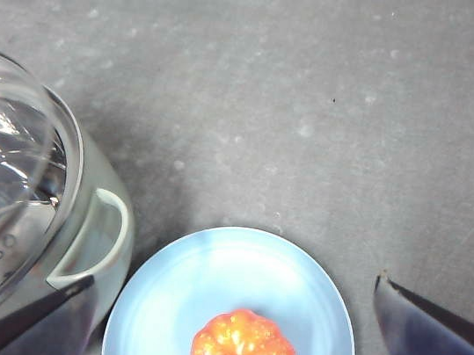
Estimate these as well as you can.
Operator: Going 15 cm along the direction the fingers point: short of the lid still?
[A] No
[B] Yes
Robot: B
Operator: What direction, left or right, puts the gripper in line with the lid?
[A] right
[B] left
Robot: B
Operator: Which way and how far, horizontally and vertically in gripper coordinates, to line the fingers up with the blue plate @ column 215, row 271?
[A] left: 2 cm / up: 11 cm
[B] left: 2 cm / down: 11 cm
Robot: B
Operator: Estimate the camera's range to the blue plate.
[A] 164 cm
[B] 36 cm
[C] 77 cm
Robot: B
